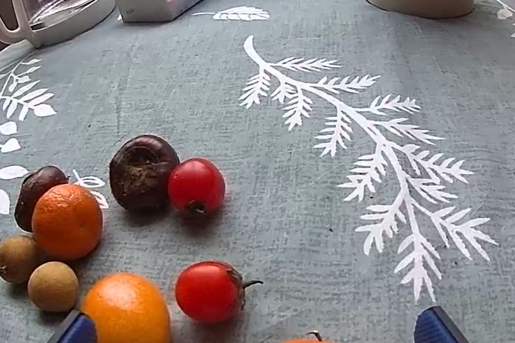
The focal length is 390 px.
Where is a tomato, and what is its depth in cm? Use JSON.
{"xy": [210, 290], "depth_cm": 14.9}
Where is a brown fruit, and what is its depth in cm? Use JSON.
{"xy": [47, 177], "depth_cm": 20.1}
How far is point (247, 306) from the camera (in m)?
0.163
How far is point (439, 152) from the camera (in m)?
0.203
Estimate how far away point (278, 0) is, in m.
0.399
